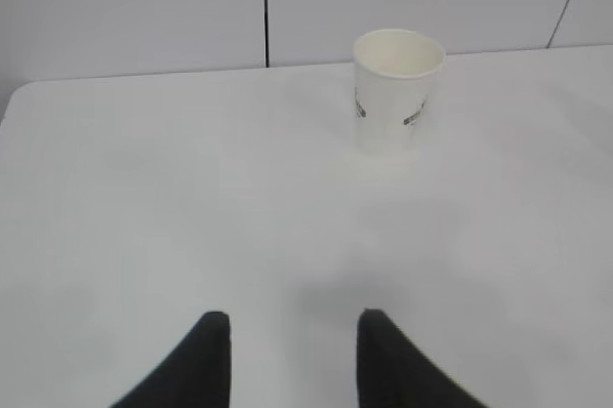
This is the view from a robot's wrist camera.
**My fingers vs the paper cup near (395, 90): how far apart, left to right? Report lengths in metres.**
0.085m right.

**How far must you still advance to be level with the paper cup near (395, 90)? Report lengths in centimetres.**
Around 33.2cm.

